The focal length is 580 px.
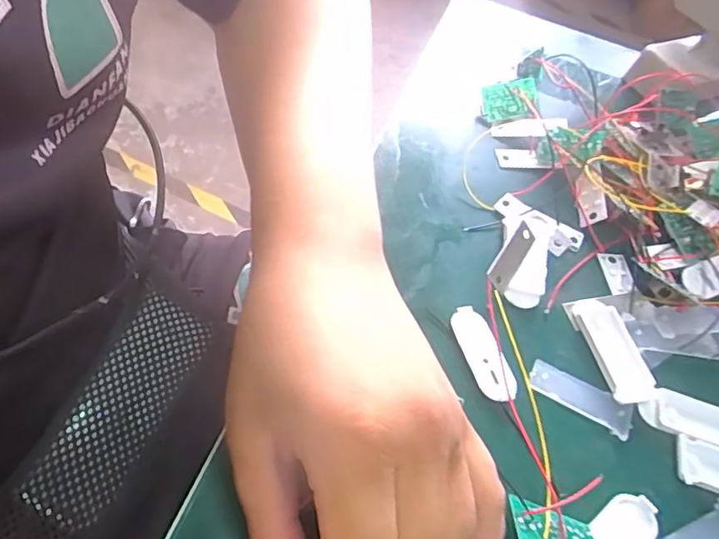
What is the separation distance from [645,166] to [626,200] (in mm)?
33

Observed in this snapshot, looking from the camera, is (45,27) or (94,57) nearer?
(45,27)

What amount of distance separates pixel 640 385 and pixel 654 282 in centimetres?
6.5

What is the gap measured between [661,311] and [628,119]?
14.3cm

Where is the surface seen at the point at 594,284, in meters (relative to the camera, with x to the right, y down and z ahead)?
(0.129, 0.008, 0.352)

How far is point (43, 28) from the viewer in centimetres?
19.5

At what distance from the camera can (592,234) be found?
0.367 m

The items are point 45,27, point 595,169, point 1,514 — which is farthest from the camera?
point 595,169

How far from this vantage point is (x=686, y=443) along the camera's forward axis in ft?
0.985

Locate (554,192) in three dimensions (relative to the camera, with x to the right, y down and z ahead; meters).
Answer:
(0.118, -0.048, 0.383)

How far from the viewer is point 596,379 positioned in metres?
0.314

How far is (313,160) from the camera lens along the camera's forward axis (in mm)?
271

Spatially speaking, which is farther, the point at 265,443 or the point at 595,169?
the point at 595,169

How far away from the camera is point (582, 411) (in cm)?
30.1

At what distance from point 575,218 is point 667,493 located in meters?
0.157

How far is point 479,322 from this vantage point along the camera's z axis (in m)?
0.313

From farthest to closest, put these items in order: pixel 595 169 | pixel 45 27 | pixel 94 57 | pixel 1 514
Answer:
pixel 595 169 > pixel 1 514 > pixel 94 57 > pixel 45 27

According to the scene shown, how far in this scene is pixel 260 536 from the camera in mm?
211

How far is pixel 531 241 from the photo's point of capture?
0.343 metres

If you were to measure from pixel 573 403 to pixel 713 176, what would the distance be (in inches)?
7.55

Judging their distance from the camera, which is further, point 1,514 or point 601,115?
point 601,115

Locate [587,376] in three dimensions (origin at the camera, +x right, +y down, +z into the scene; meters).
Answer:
(0.111, 0.053, 0.314)
